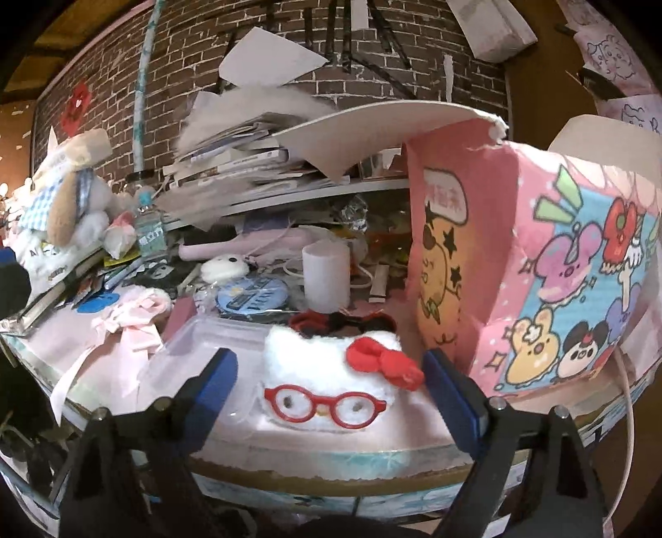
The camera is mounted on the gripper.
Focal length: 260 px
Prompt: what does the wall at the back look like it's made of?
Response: dark brick, or a brick-patterned covering

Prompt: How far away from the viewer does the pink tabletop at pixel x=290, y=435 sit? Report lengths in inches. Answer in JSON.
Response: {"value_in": 4.4}

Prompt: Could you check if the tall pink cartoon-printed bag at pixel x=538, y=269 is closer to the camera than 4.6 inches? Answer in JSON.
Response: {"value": true}

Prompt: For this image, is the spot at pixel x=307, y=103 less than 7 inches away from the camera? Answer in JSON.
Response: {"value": false}

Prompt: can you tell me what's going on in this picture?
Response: a two-fingered gripper is facing a cluttered table with a fluffy white item wearing a red bow and glasses, a pink cartoon bag, a clear container and piles of papers, with a brick-patterned wall behind.

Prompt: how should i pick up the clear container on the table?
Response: gently, by its rim or sides

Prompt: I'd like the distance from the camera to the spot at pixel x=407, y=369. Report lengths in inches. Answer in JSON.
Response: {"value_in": 3.8}

